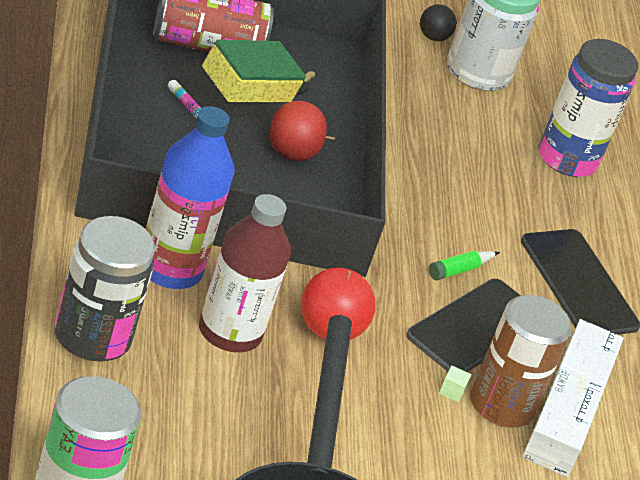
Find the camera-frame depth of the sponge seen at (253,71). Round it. About 8 feet
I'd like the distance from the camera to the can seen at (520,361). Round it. About 7 feet
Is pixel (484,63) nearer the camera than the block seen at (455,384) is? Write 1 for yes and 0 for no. 0
